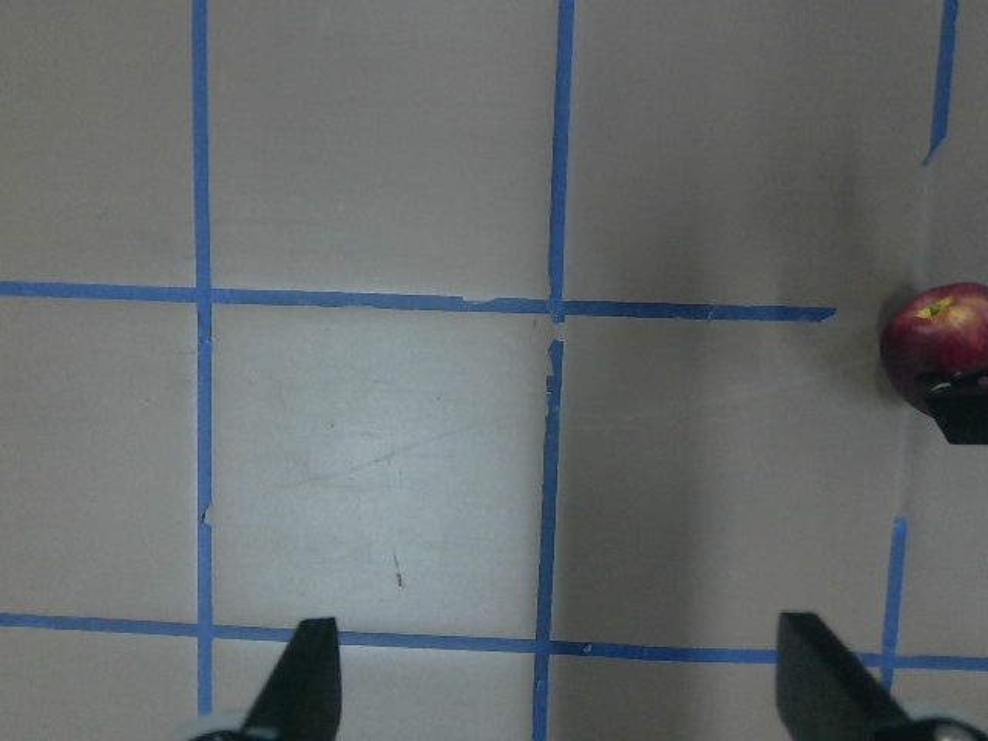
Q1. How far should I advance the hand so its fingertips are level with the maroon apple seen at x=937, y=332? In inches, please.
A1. 10.3 in

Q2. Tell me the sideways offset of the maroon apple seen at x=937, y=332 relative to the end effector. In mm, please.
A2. Right 239 mm

